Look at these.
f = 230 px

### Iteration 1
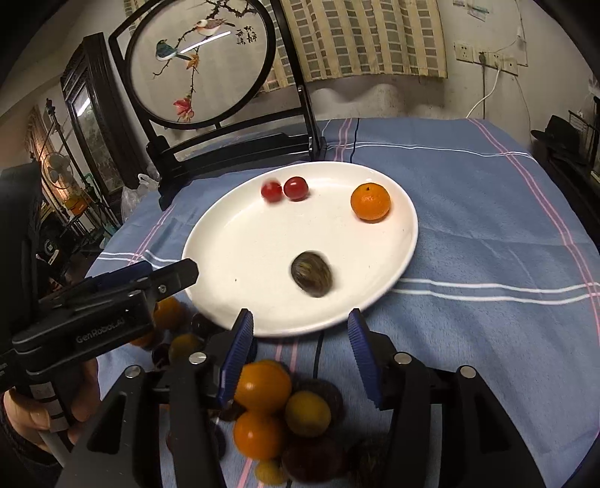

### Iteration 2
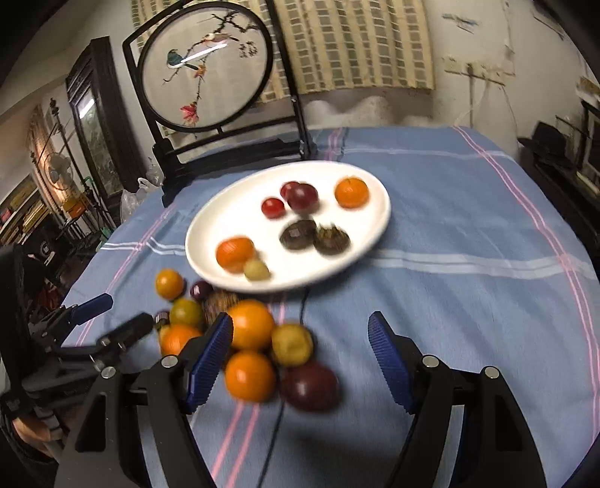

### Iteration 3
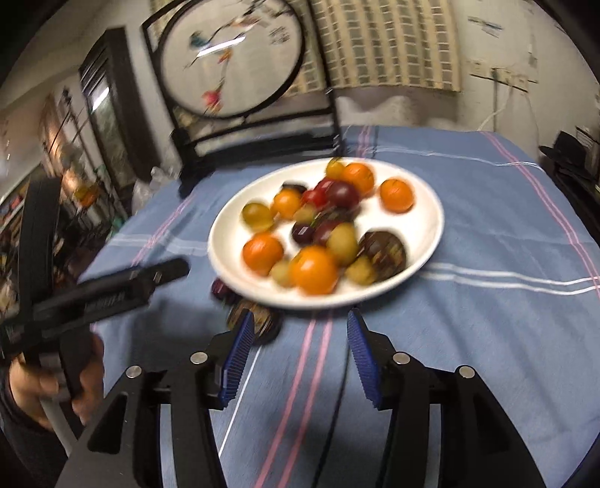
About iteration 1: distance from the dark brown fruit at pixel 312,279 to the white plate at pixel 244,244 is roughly 0.12 m
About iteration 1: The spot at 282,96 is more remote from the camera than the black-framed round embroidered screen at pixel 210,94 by 0.50 m.
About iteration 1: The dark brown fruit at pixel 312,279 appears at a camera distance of 0.18 m.
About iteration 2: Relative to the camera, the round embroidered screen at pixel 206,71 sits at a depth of 0.32 m.
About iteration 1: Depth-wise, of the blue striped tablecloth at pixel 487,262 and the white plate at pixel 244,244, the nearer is the blue striped tablecloth.
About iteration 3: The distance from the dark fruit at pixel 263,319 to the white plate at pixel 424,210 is 0.20 m.
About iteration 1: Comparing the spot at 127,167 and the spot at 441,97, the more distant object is the spot at 127,167.
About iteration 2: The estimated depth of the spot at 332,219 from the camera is 0.28 m.
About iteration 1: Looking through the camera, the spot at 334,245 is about 0.24 m away.
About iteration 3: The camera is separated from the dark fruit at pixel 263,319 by 0.17 m.
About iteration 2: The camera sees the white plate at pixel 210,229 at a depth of 0.31 m.
